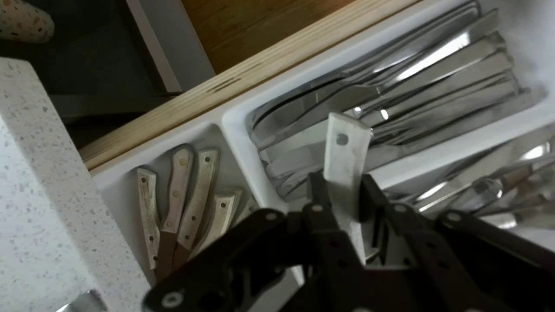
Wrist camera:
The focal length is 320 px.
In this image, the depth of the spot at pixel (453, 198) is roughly 28.8 centimetres.
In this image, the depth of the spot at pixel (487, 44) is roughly 25.9 centimetres.
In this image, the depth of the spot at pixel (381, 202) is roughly 13.0 centimetres.
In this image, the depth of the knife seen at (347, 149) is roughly 15.5 centimetres.
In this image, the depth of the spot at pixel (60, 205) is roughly 19.7 centimetres.
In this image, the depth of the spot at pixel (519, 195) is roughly 28.0 centimetres.
